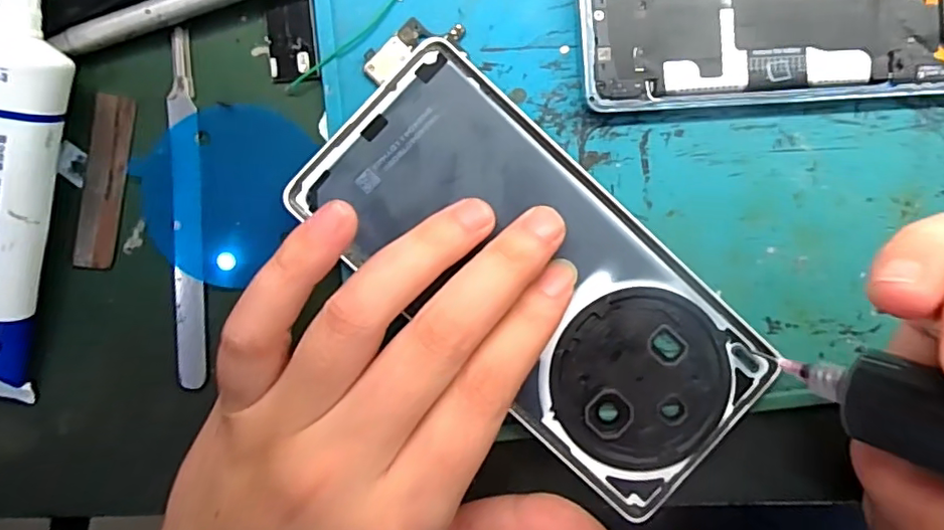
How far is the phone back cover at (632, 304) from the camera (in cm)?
18.9
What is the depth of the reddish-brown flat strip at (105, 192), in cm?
18.5
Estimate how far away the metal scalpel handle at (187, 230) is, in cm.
18.6
